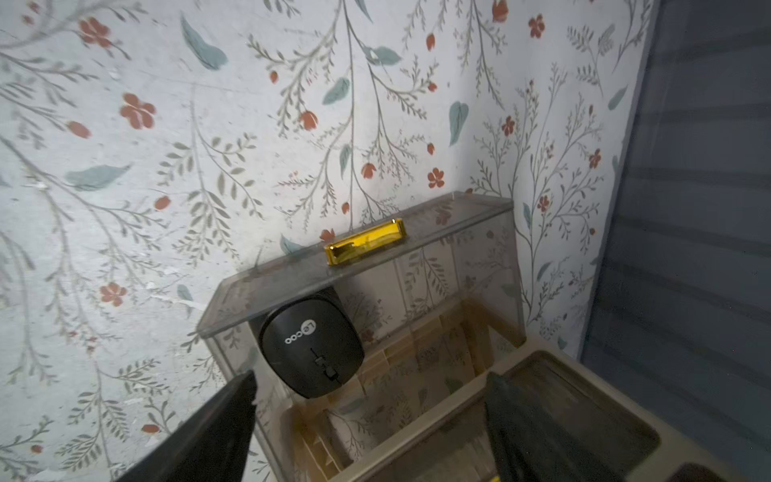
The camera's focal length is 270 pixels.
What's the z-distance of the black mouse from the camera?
approx. 17.5 cm

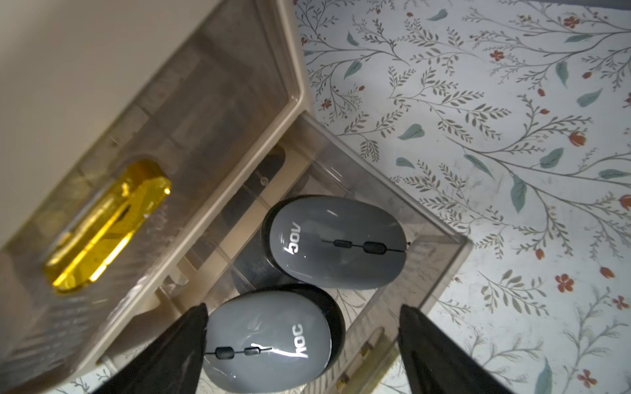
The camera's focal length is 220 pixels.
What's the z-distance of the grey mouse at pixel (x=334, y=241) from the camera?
approx. 15.5 cm

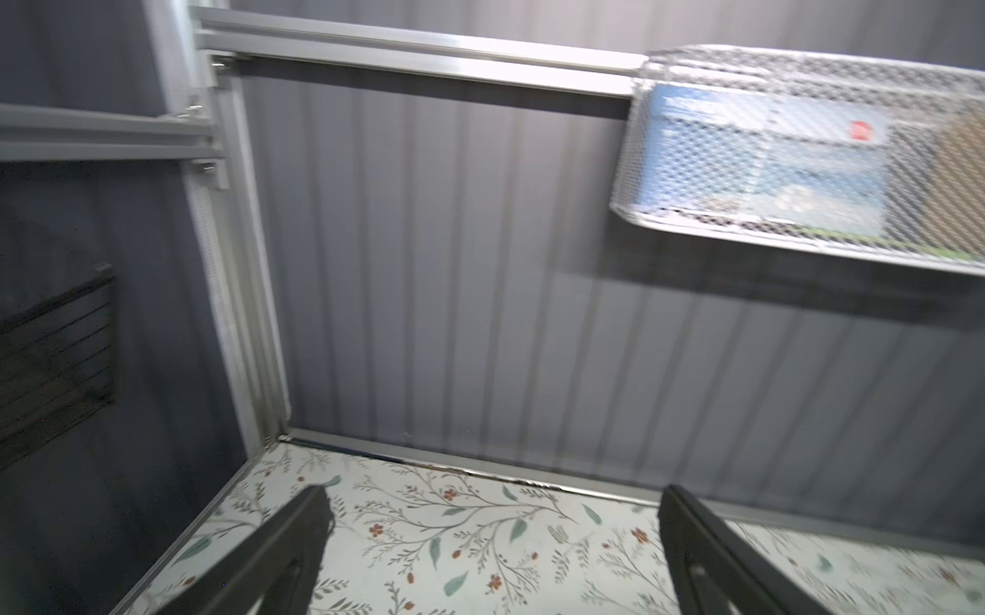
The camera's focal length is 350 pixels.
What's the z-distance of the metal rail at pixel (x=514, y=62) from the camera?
approx. 31.4 cm

